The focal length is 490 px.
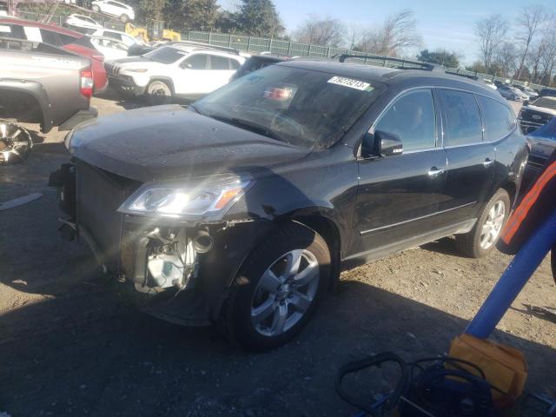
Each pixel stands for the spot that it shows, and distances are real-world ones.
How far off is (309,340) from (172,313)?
1.06 m

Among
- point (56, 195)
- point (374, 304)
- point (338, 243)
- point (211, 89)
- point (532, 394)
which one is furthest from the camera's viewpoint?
point (211, 89)

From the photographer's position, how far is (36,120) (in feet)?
21.7

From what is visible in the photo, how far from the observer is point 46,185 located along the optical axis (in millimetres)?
5828

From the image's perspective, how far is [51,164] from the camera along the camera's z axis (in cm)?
675

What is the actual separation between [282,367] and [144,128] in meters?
1.83

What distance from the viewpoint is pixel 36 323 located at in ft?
10.5

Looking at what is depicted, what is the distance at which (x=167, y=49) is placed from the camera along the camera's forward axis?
45.4 feet

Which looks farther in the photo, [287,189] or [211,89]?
[211,89]

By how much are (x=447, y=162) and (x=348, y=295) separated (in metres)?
1.40

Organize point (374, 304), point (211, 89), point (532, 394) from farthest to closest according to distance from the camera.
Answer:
point (211, 89), point (374, 304), point (532, 394)

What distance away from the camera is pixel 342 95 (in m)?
3.74

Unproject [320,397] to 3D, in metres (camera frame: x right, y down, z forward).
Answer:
(0.24, 1.09, 2.85)

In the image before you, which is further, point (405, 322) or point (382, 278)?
point (382, 278)

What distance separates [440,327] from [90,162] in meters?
2.81

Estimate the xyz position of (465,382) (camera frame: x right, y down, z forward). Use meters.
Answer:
(0.89, 0.83, 2.34)

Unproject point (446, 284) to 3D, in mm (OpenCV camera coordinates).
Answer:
(1591, 716, 4629)

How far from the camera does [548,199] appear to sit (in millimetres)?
2473

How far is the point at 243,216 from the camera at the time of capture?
9.00 feet

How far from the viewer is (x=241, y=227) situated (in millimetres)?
2770

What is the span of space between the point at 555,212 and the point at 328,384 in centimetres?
159

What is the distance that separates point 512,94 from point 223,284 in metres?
43.6

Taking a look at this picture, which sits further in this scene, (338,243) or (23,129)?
(23,129)
